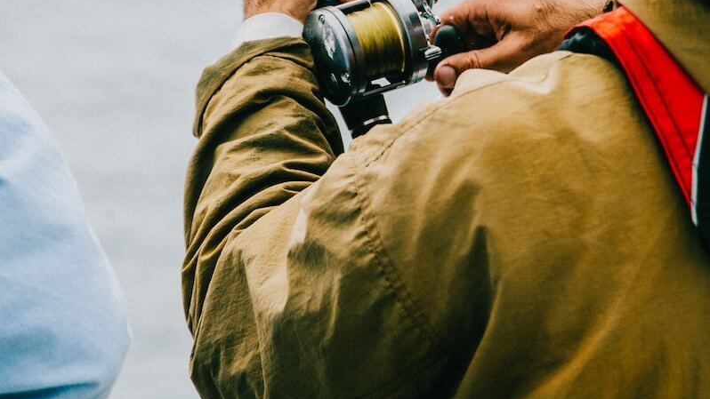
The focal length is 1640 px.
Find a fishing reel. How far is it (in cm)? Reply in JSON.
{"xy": [378, 38], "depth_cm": 140.6}
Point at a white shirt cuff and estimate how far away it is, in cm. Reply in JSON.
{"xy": [266, 28], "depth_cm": 138.3}
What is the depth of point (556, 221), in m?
1.04
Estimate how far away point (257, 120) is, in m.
1.28
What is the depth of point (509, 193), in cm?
103.7
